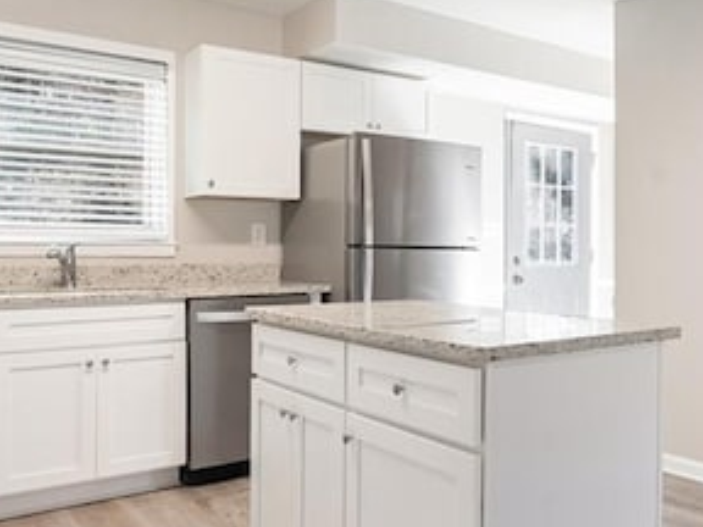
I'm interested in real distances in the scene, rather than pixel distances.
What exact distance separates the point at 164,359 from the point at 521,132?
3075 mm

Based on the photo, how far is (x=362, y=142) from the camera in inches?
157

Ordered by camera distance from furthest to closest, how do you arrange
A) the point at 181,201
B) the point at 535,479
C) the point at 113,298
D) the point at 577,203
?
the point at 577,203
the point at 181,201
the point at 113,298
the point at 535,479

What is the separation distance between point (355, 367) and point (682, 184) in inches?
86.7

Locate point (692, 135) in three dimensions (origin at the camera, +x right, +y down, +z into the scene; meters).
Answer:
(1.58, -0.60, 3.36)

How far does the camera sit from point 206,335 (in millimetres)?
3702

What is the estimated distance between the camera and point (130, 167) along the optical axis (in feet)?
13.7

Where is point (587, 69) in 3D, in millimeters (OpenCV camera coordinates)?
(1570, -1297, 4932)

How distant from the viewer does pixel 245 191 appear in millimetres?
4149

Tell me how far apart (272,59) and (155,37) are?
0.58m

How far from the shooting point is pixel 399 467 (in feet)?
5.87

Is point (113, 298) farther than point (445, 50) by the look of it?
No

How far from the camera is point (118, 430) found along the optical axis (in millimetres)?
3539

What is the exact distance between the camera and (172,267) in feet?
13.9

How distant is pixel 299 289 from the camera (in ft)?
13.1

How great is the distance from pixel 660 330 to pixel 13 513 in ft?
9.04

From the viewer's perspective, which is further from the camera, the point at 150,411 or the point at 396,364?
the point at 150,411

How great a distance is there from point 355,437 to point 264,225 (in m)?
2.67

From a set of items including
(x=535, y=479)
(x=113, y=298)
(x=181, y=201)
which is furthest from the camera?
(x=181, y=201)

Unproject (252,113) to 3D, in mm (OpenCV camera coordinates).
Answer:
(-482, -777, 4163)

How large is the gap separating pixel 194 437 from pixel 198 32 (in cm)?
212

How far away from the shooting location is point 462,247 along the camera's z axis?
4314 millimetres

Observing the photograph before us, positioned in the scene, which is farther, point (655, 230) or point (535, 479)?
point (655, 230)
